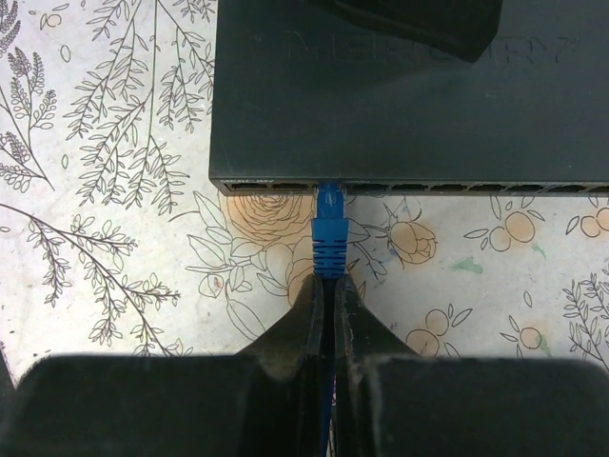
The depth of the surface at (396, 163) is 14 cm.
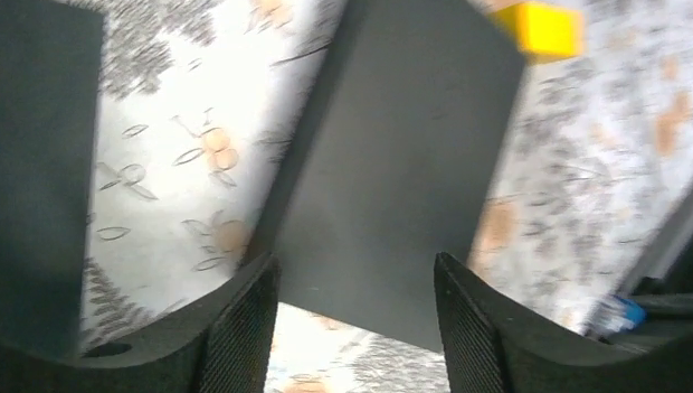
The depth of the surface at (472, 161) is 22 cm.
